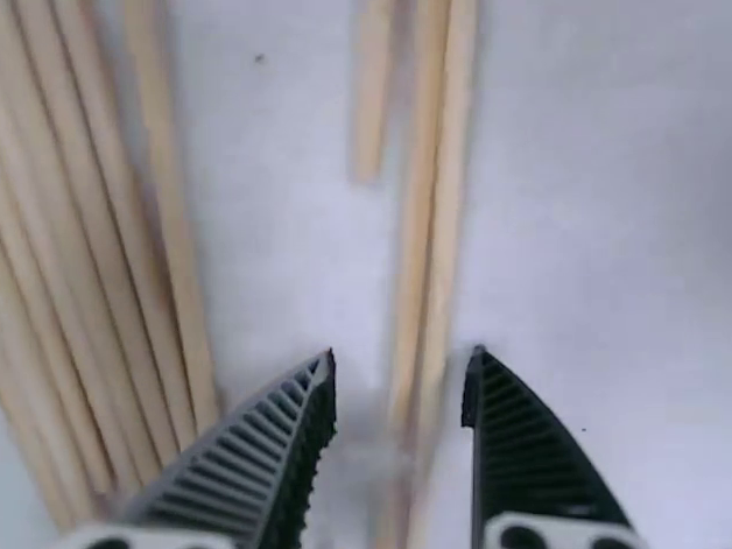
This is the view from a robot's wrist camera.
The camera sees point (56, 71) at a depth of 9.8 cm.
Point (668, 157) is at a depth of 10.9 cm.
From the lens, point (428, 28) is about 9.6 cm away.
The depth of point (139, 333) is 12.4 cm.
